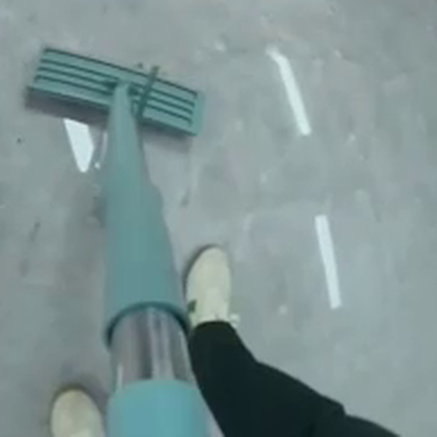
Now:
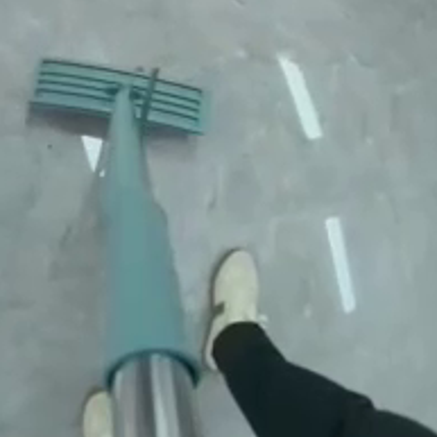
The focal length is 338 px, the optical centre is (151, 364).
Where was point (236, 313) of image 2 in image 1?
[207, 312]
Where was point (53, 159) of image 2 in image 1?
[22, 153]
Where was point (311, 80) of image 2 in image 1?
[299, 76]
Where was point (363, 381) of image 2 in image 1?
[337, 383]
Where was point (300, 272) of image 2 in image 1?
[275, 271]
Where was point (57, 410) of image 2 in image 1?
[26, 409]
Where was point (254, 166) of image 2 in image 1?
[231, 162]
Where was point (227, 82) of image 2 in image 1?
[205, 76]
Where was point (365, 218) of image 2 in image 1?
[345, 216]
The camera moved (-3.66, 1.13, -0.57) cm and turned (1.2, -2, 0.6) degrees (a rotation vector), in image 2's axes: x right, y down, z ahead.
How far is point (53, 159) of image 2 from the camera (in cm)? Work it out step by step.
Match in image 1: (22, 153)
Lens distortion: too large to triangulate
Depth ≈ 56.4 cm
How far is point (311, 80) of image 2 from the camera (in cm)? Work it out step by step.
Match in image 1: (299, 76)
Lens distortion: too large to triangulate
Depth ≈ 67.5 cm
